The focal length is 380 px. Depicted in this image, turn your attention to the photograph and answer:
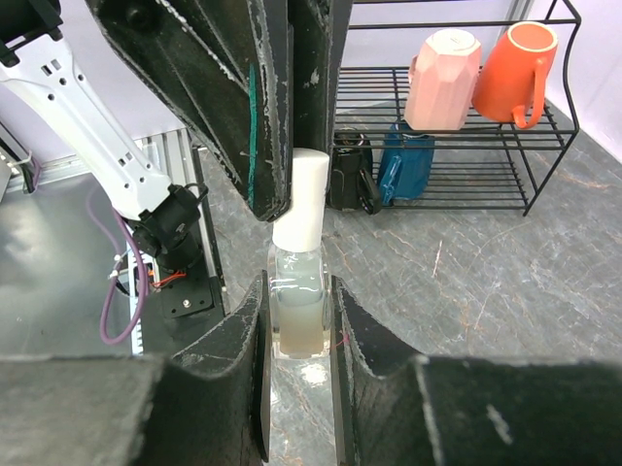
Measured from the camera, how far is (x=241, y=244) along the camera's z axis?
0.599m

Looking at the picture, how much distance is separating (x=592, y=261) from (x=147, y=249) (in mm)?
622

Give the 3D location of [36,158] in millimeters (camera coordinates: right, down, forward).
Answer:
(-518, -143, 714)

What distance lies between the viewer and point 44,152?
2.332 feet

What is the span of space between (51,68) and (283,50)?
352 mm

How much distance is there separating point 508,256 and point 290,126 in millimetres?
549

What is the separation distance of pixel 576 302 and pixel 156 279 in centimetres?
59.5

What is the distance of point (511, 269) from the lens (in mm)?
548

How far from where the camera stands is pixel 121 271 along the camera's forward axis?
1.905 feet

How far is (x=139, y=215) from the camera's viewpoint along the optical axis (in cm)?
43.8

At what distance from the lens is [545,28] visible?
45.7cm

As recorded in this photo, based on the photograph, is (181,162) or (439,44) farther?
(181,162)

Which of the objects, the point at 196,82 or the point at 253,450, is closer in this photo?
the point at 253,450

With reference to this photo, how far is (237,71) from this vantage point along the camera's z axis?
0.102m

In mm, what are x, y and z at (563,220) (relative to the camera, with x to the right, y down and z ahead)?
(399, -21, 592)

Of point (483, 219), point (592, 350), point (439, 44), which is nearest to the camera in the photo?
point (439, 44)

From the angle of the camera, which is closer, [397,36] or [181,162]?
[181,162]

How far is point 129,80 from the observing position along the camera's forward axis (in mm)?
658

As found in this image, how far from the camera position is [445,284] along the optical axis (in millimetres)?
539

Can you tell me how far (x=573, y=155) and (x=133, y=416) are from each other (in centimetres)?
81.9

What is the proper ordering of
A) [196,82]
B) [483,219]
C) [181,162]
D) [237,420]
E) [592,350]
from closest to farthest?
[237,420], [196,82], [592,350], [483,219], [181,162]

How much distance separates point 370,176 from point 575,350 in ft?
1.145

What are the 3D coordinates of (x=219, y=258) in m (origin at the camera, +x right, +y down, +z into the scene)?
(-0.139, 0.038, 0.588)
